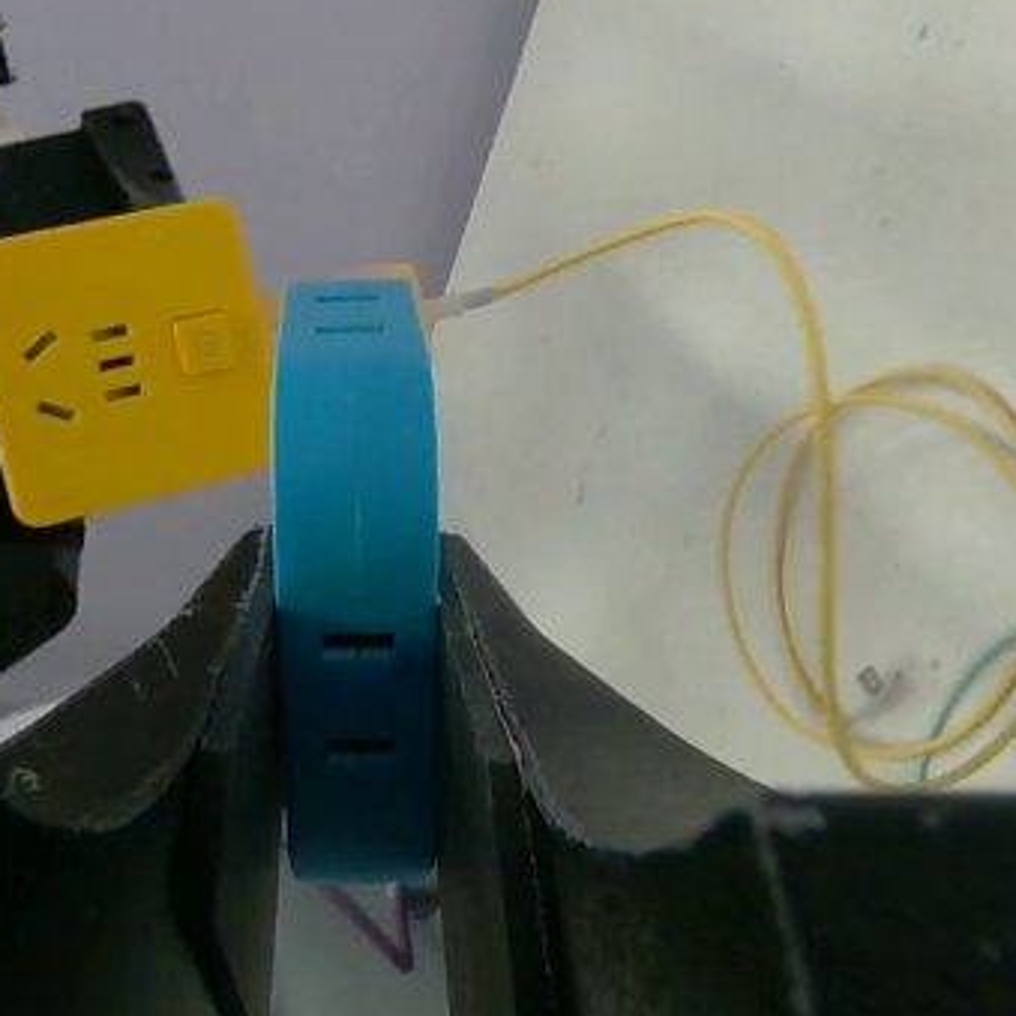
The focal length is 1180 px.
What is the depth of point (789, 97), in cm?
45.0
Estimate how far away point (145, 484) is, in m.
0.246
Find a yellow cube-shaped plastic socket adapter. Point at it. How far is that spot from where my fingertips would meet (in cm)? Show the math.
Where the fingertips would meet: at (360, 556), depth ≈ 14.9 cm
Yellow cube-shaped plastic socket adapter: at (118, 343), depth ≈ 24.1 cm
Forward = object depth - fingertip depth = 24.1 - 14.9 = 9.2 cm
Right of the fingertips ≈ -5.0 cm
Down from the fingertips ≈ -3.2 cm
Straight-line distance = √(forward² + right² + down²) = √(9.2² + (-5.0)² + (-3.2)²) = 10.9 cm
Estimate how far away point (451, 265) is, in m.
0.812
